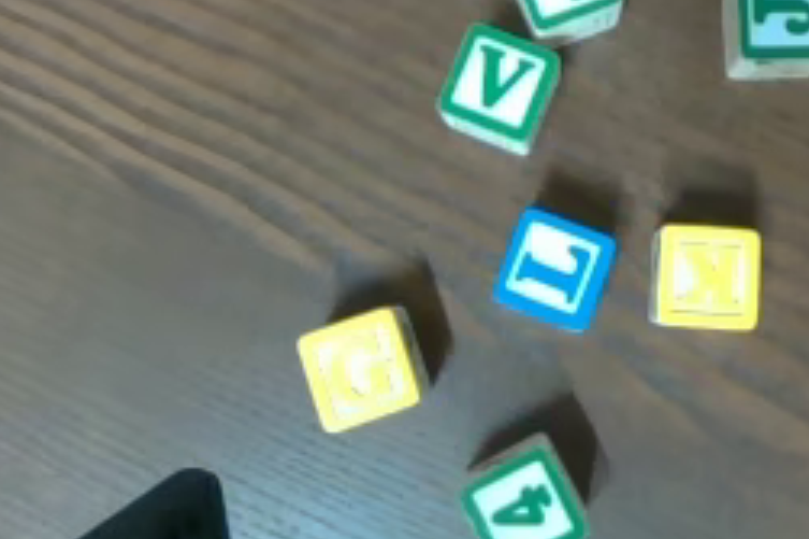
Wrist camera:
Before I pick it up, is the pale-yellow-topped cube at column 359, row 356 wider than 0.06 meters? Write 1 for yes and 0 for no.
0
Range to the pale-yellow-topped cube at column 359, row 356 (m)?
0.312 meters
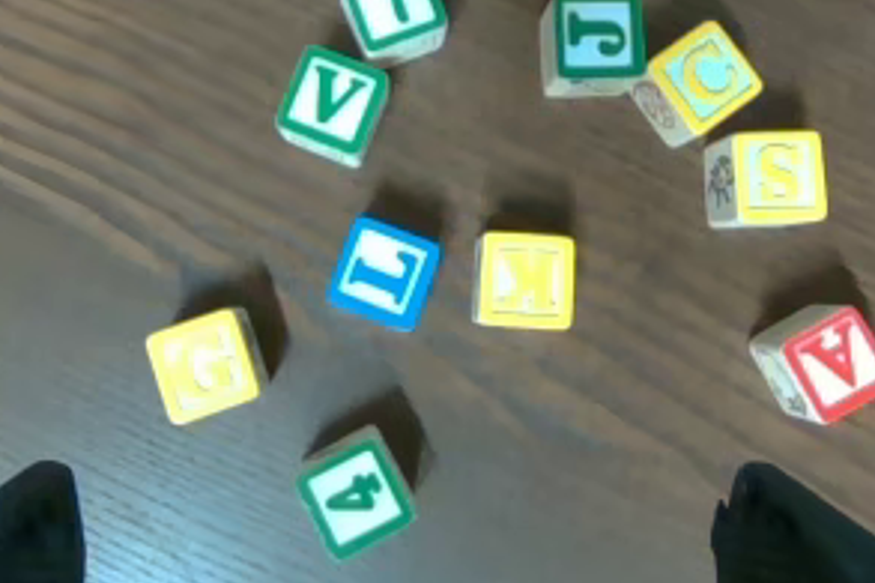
Before I pick it up, is the pale yellow cube at column 765, row 189 wider than 0.02 meters? Write 1 for yes and 0 for no.
1
Range to the pale-yellow-topped cube at column 210, row 369 (m)?
0.312 meters
